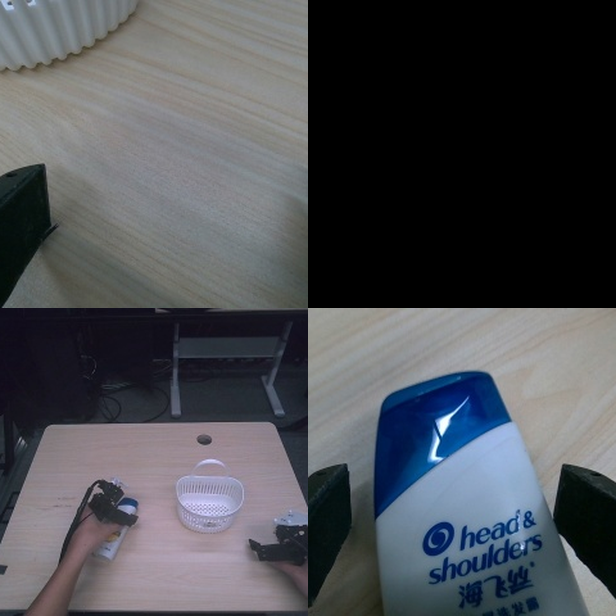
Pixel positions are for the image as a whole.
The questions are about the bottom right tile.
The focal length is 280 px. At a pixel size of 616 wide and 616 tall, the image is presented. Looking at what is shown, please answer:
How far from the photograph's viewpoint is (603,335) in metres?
0.143

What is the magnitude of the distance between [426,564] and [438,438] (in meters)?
0.036

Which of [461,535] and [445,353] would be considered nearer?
[461,535]

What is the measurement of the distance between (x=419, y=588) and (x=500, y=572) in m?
0.022

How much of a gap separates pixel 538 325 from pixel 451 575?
0.122 meters

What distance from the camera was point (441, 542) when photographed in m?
0.076

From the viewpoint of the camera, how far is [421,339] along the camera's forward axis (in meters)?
0.126

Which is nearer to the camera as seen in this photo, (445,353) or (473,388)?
(473,388)

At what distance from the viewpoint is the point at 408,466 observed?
0.267 feet

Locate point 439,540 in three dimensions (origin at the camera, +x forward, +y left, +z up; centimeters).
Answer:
(7.6, 0.6, -2.2)

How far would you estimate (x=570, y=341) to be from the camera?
139 millimetres

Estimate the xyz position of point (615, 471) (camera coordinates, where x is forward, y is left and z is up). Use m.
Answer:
(0.129, -0.066, -0.004)

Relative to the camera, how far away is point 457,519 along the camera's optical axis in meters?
0.077

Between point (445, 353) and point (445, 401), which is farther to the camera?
point (445, 353)

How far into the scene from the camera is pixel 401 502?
7.9 cm

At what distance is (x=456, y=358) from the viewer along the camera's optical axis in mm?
127

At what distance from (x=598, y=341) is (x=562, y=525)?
98 millimetres

